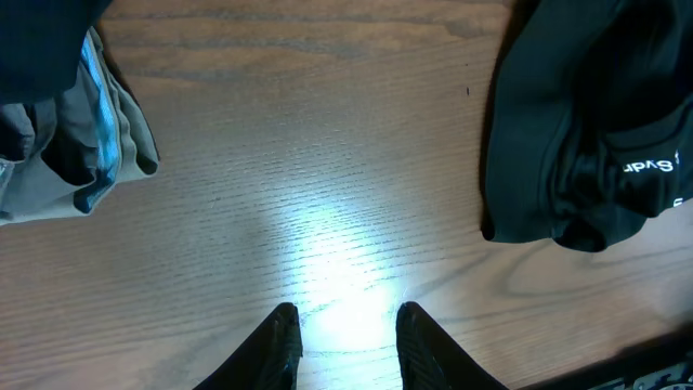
Prompt: In this picture, the fabric at x=590, y=153 is left of the gripper or right?
Response: right

Prompt: how much further forward from fingertips to the fabric at x=590, y=153
Give it in millimeters.
Response: 186

